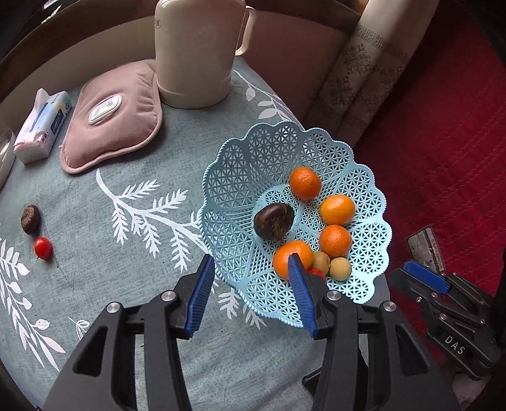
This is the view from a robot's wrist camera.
open gripper how much for the large dark brown fruit? Round it.

4 cm

The large dark brown fruit and the light blue lattice basket: which of them is farther from the lens?

the light blue lattice basket

What's the depth to the cream thermos jug? Round it.

18 cm

